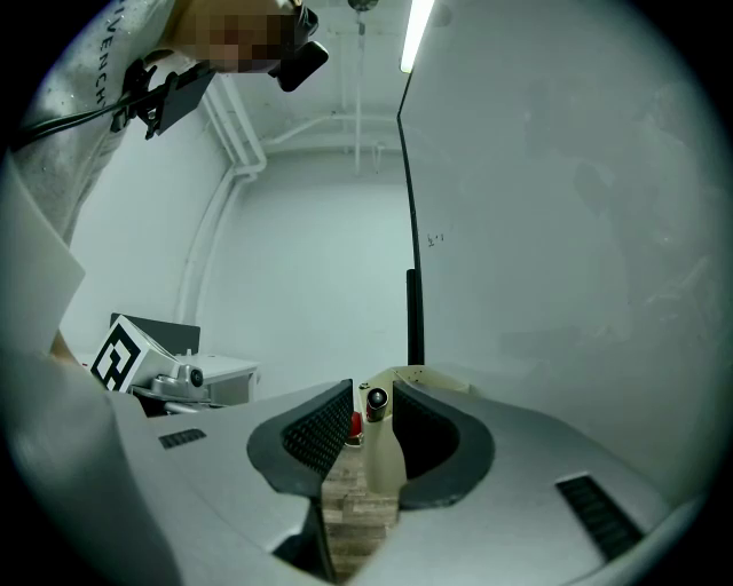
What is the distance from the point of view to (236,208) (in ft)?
5.841

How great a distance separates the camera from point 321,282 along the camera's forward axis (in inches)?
66.49

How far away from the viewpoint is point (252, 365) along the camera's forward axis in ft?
4.354

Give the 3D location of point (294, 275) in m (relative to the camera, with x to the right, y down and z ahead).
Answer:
(-0.737, -0.176, 1.690)

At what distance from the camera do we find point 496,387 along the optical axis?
0.118 meters

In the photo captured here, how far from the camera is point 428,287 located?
0.261 meters

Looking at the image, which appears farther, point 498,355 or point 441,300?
point 441,300

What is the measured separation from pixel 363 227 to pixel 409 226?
0.521 meters

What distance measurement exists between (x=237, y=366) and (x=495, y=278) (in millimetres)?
1673

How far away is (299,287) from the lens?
1667 millimetres

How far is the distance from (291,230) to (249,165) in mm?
1032

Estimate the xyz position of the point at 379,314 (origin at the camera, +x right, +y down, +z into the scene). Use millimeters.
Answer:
(122, 210, 1655)

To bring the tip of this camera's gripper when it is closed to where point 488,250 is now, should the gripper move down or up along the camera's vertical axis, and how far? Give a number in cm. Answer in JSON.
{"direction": "up", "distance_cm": 9.4}

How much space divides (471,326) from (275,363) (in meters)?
1.807

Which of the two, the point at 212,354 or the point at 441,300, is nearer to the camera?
the point at 441,300

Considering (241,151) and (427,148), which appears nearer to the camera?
(427,148)

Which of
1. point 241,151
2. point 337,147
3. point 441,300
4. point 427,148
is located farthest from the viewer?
point 337,147

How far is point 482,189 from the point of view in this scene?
14.4 cm

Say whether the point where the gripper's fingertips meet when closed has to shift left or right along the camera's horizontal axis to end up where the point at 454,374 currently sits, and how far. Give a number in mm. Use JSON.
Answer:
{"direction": "right", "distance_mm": 109}

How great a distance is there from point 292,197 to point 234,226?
32.41 inches

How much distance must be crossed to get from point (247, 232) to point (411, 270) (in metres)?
2.187

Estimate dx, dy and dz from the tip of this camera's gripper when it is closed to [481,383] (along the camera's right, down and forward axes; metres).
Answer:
(0.116, 0.034, 0.029)

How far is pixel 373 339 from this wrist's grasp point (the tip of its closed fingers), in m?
1.551

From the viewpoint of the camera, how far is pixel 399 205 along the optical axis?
1.918 m

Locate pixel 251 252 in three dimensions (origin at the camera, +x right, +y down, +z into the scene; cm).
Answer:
(-130.2, -45.3, 171.6)

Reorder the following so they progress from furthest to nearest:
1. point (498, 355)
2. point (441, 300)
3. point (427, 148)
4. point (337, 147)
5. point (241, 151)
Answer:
1. point (337, 147)
2. point (241, 151)
3. point (427, 148)
4. point (441, 300)
5. point (498, 355)

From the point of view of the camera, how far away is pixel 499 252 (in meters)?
0.130
